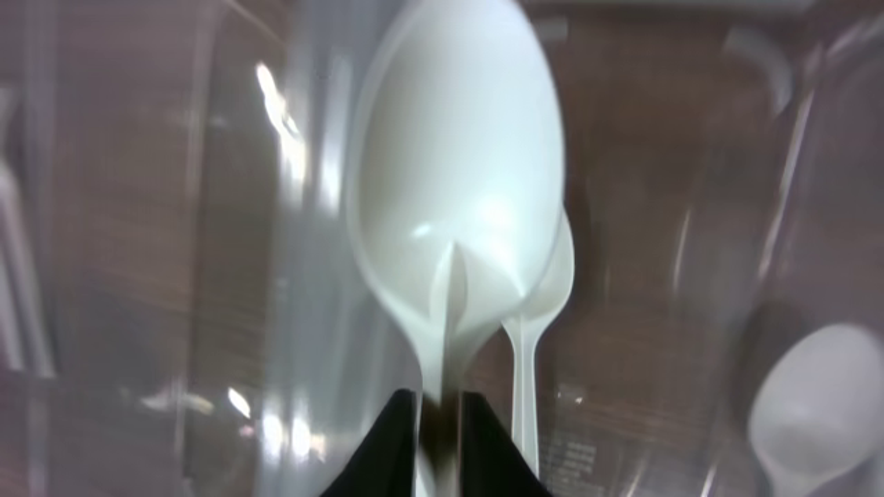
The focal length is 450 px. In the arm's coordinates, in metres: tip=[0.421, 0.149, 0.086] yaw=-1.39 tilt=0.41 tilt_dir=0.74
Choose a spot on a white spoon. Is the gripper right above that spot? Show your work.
White spoon: pixel (818, 409)
Going straight down, the gripper lands at: (491, 310)
Offset right in the picture ≈ 0.121 m
Offset up in the picture ≈ -0.029 m
Picture right, in the arm's axes = (cos(yaw), sin(yaw)) = (cos(-1.39), sin(-1.39)) = (0.180, -0.984)
Picture up, in the arm's axes = (-sin(yaw), cos(yaw)) = (0.984, 0.180)
Move = offset right · picture right + offset up · picture up = 0.121 · (0.180, -0.984) + (-0.029) · (0.984, 0.180) = (-0.007, -0.124) m
Target = tip + move = (0.421, 0.149) + (-0.007, -0.124) = (0.414, 0.025) m
Length of the move = √((-0.007)² + (-0.124)²) = 0.124 m
Lined up (within 0.02 m)? 0.124 ≥ 0.02, so no
